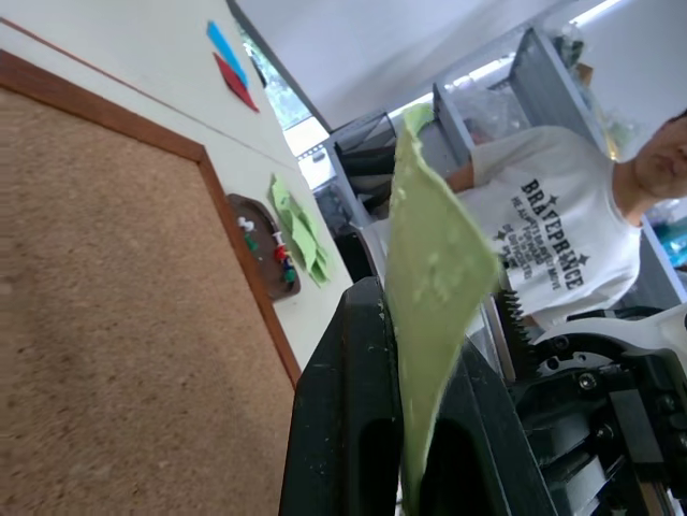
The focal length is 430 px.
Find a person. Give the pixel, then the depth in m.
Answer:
(558, 247), 0.979 m

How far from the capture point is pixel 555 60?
127.8cm

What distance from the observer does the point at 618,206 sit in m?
0.96

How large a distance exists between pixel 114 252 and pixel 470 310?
0.16m

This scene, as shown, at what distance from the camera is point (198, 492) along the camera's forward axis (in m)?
0.16

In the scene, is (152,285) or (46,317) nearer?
(46,317)

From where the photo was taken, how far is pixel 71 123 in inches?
7.39

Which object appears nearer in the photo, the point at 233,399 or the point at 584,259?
the point at 233,399

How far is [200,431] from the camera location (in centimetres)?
17.9

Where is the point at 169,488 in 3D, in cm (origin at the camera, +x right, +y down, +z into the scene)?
(-6.3, 8.3, 15.1)

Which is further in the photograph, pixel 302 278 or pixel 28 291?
pixel 302 278

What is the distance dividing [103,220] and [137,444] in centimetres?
9.2

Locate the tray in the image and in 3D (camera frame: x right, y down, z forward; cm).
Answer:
(260, 210), at (-7.2, -4.3, 36.6)

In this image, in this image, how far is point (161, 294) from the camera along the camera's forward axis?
19.5 cm

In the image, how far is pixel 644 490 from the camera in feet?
0.46

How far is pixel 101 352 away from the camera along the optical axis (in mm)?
149

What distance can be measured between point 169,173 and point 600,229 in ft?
3.29

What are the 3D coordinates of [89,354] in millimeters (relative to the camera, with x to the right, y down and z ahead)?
(-87, 32, 144)

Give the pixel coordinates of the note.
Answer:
(435,259)

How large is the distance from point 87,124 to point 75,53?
75mm
